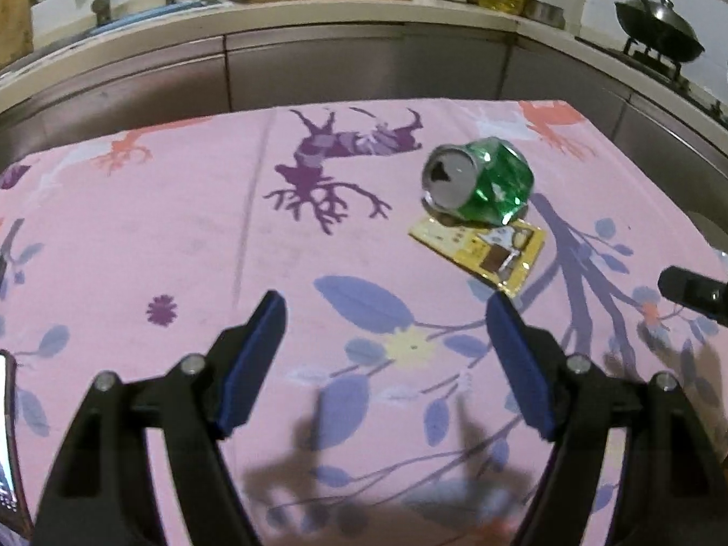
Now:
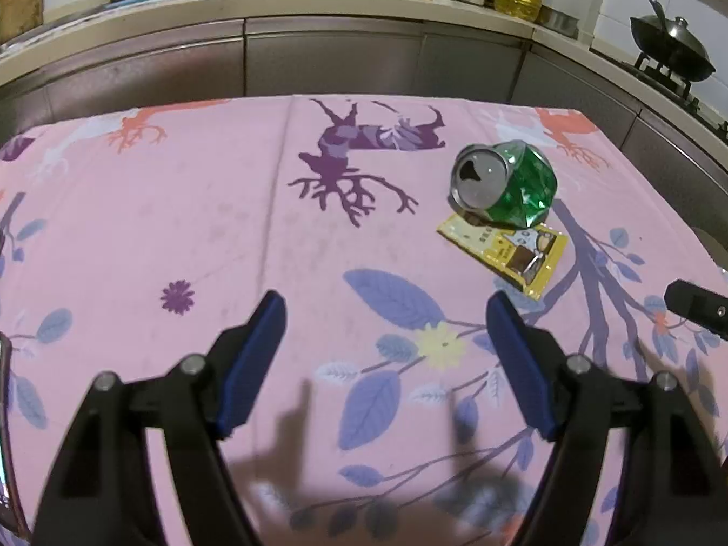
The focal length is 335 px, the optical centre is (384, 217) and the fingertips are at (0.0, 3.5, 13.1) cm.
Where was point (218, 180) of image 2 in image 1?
[199, 196]
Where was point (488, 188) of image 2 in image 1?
[458, 188]
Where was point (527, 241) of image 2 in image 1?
[502, 239]
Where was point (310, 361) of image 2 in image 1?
[282, 366]
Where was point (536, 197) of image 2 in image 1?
[512, 194]
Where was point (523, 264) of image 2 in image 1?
[498, 263]
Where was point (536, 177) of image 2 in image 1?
[511, 173]
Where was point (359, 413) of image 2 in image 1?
[328, 416]
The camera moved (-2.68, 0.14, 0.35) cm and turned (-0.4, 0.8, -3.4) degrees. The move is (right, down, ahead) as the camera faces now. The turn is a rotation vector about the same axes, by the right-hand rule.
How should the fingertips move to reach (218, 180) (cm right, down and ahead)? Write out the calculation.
Same point in image 1: (199, 196)
Lens distortion: too large to triangulate
Depth by eye ≈ 27.2 cm
Right of the camera ≈ -14.9 cm
Down from the camera ≈ -3.3 cm
Offset = (right, down, depth) - fingertips = (-14.9, -3.3, 27.2) - (0.0, 3.5, 13.1) = (-14.9, -6.8, 14.1) cm
Is that point where the fingertips would close? no
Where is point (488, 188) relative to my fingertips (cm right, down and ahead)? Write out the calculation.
Same point in image 1: (458, 188)
Lens distortion: too large to triangulate
Depth by eye ≈ 26.0 cm
Right of the camera ≈ 8.4 cm
Down from the camera ≈ -2.3 cm
Offset = (right, down, depth) - fingertips = (8.4, -2.3, 26.0) - (0.0, 3.5, 13.1) = (8.4, -5.8, 12.9) cm
Is that point where the fingertips would close? no
